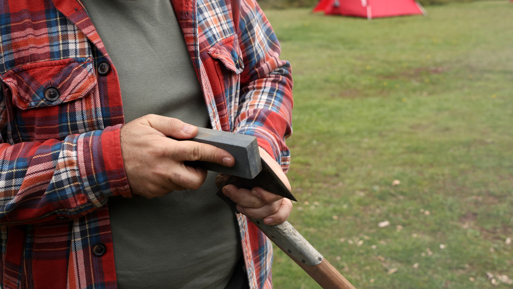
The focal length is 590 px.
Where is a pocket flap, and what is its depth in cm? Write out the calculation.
Position in the image: (229, 53)
Endpoints: (219, 41), (241, 71)
Apparent size = √((241 - 219)² + (71 - 41)²) = 37 px
True size ≈ 6.4 cm
Depth = focal length × true size / apparent size = 590 × 6.4 / 37 = 102.1 cm
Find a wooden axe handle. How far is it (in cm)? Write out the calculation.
Position in the image: (295, 248)
Endpoints: (215, 182), (354, 288)
Apparent size = √((354 - 215)² + (288 - 182)²) = 175 px
True size ≈ 28.4 cm
Depth = focal length × true size / apparent size = 590 × 28.4 / 175 = 95.7 cm
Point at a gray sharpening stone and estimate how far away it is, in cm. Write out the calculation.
Position in the image: (233, 147)
Endpoints: (183, 140), (261, 166)
Apparent size = √((261 - 183)² + (166 - 140)²) = 82 px
True size ≈ 11.4 cm
Depth = focal length × true size / apparent size = 590 × 11.4 / 82 = 82.0 cm
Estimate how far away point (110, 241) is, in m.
0.90
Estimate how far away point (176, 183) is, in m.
0.82
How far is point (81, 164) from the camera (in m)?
0.82
